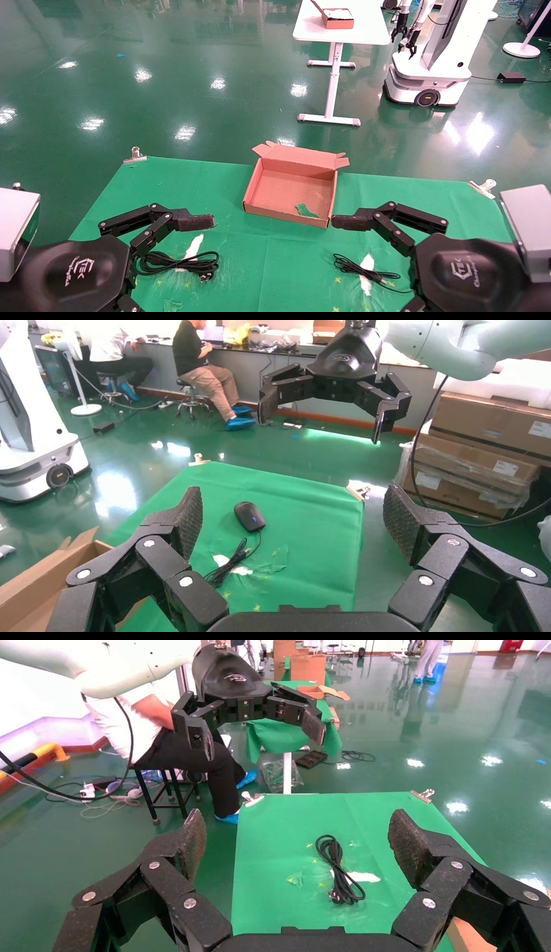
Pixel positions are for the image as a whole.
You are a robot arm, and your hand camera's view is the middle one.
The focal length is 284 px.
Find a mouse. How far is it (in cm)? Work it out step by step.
Location: (249, 515)
Edges: (240, 522), (260, 510)
Apparent span = √((260 - 240)² + (522 - 510)²) = 23 px
Actual span ≈ 6.0 cm
Distance from the camera = focal length · actual span / apparent span = 284 · 6.0 / 23 = 74.1 cm
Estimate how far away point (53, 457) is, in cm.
201.2
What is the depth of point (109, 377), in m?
3.646
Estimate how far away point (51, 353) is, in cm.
353.0
